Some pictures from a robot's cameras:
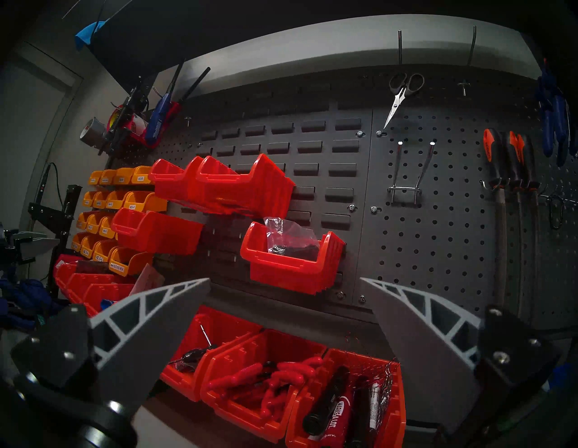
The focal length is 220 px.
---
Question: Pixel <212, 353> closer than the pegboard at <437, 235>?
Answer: yes

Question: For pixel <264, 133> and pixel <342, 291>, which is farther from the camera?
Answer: pixel <264, 133>

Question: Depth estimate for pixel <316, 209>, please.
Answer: 41.5 centimeters

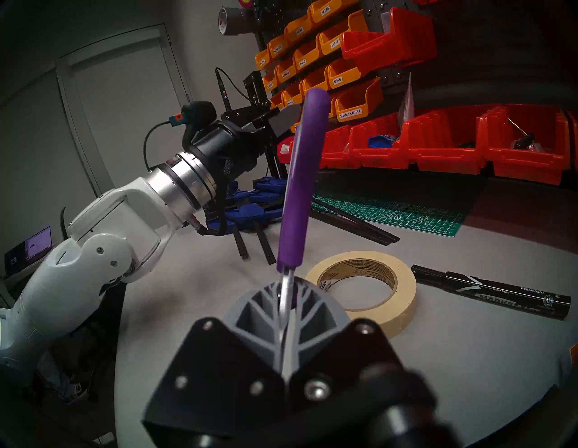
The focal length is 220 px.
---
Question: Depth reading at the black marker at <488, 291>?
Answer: 16.7 centimeters

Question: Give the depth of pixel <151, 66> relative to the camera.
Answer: 174.0 centimeters

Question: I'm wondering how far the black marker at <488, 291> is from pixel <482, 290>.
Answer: 0.6 centimeters

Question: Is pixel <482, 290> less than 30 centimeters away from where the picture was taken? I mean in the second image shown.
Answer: yes

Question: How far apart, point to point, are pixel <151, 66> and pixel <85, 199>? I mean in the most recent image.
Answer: 134.1 centimeters

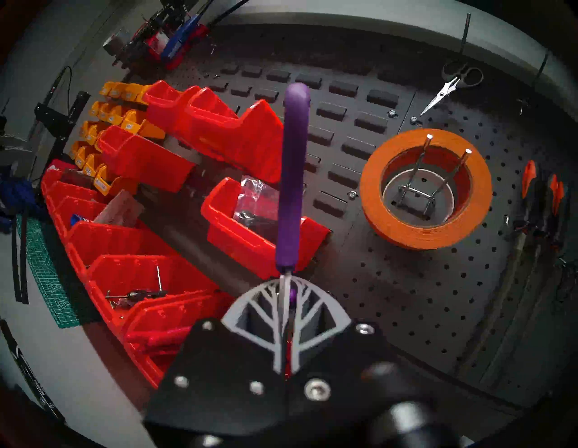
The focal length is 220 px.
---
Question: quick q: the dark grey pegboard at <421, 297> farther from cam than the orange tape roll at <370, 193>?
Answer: yes

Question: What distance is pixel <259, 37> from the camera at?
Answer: 47.5 centimeters

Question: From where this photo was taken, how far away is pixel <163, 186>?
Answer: 42.3 centimeters

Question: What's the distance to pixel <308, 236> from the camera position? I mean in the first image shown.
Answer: 34.5 centimeters

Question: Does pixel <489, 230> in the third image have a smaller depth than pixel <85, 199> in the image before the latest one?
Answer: yes

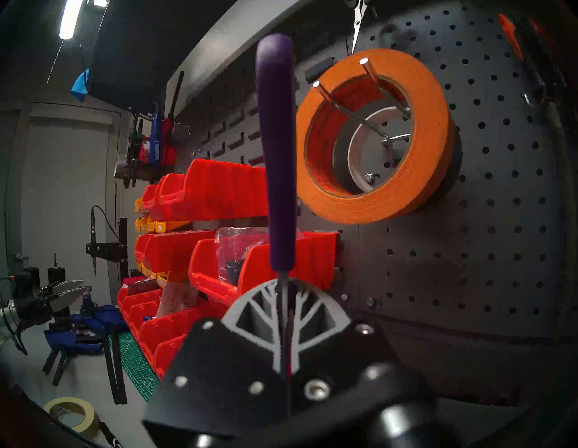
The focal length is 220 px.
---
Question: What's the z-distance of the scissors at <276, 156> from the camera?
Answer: 7.1 centimeters

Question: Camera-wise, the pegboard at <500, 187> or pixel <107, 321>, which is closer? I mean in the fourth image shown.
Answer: the pegboard at <500, 187>

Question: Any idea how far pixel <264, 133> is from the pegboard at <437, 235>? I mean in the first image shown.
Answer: 41.1 centimeters

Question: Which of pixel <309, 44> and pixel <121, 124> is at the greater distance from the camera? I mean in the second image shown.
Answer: pixel <121, 124>

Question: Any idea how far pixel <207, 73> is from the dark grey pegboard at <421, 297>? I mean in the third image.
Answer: 65.6 centimeters

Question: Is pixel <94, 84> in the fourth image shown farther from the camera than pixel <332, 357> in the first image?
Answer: yes

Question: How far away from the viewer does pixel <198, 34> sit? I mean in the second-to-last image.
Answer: 44.6 centimeters

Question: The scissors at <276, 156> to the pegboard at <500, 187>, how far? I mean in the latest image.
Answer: 22.6 centimeters

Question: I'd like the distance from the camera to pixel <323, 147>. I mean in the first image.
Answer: 43.8 centimeters

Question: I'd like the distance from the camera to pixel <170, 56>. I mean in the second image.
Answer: 179.6 centimeters

